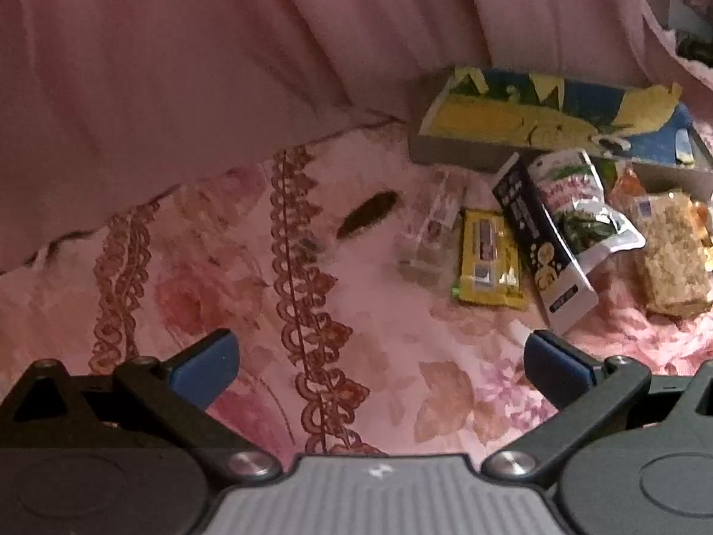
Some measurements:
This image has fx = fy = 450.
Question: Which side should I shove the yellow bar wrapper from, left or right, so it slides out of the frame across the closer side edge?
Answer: left

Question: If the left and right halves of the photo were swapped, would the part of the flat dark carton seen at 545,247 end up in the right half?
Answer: no

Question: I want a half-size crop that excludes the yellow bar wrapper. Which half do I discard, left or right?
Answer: right

